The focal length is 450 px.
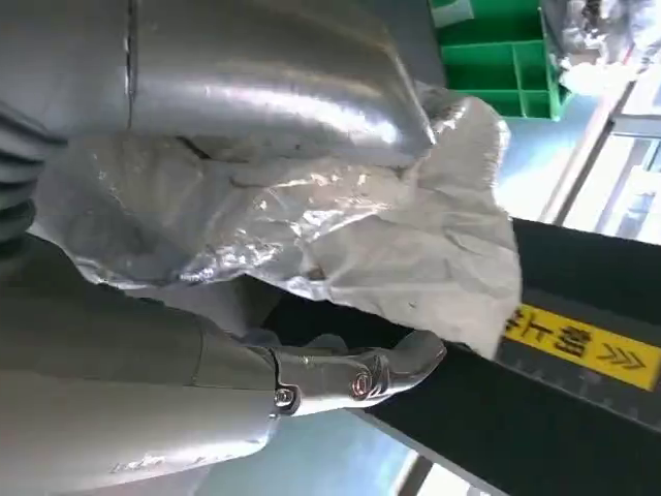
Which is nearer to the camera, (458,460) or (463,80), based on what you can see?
(458,460)

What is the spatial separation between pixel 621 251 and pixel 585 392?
0.271 ft

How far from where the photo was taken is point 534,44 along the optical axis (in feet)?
1.238

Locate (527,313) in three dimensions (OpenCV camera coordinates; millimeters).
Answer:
(104, 35, 238)

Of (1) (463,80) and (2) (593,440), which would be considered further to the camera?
(1) (463,80)

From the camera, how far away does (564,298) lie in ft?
0.770

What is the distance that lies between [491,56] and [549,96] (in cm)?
6.5

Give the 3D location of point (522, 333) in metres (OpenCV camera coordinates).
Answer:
(0.100, 0.045, 0.233)

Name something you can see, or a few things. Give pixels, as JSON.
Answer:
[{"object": "crumpled parcel", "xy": [298, 217]}]

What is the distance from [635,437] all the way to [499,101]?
1.128ft

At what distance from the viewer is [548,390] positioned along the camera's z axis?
0.212 meters

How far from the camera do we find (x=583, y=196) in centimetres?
281.2

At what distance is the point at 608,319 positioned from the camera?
21.9 centimetres

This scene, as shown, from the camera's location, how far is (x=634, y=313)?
8.49 inches

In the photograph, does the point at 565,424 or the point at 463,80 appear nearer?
the point at 565,424

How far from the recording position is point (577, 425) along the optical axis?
19.9cm

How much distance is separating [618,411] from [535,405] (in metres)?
0.033

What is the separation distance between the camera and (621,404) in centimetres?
19.6
